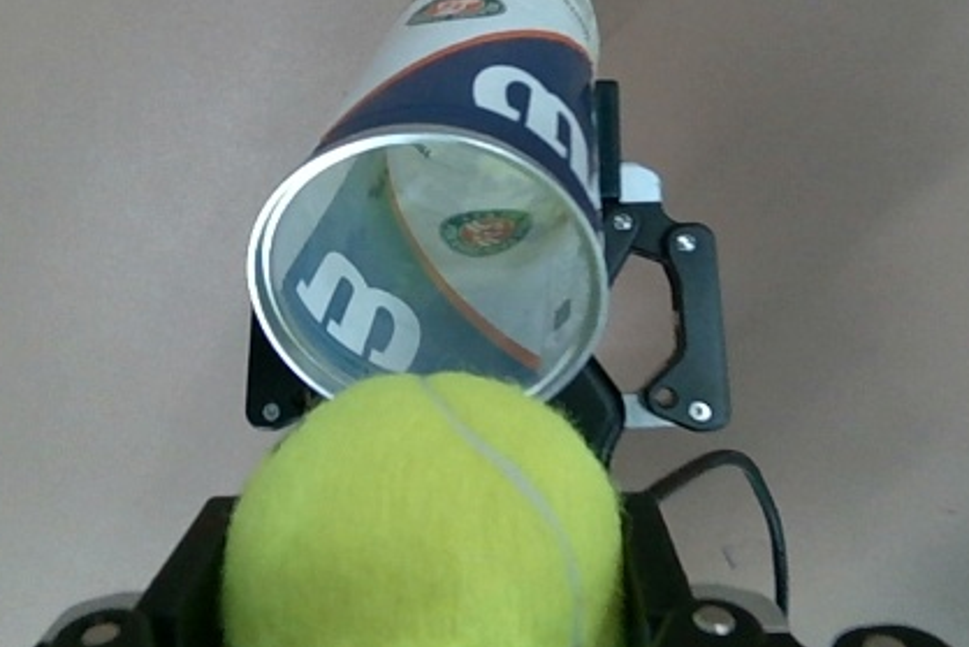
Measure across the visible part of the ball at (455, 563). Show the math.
Real size: about 5.9 cm
Edge pixels: (223, 563), (622, 563)
Size in pixels = 622 - 223 = 399 px
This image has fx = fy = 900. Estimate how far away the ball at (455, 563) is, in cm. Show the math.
Distance from the camera = focal length * real size / size in pixels = 900 * 5.9 / 399 = 13.3 cm
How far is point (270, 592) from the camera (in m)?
0.125
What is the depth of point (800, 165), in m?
0.391
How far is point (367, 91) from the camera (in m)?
0.206
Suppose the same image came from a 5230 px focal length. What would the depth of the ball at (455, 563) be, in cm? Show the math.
Distance from the camera = focal length * real size / size in pixels = 5230 * 5.9 / 399 = 77.3 cm
